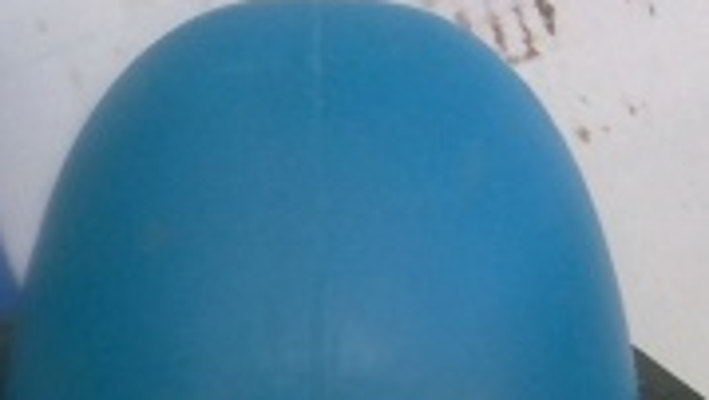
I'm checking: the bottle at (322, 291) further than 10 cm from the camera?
no
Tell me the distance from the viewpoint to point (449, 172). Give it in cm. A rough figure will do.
8 cm.
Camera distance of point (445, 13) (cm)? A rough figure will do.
40 cm from the camera.
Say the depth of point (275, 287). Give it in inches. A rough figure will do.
Approximately 3 in.
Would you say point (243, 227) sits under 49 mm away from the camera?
no
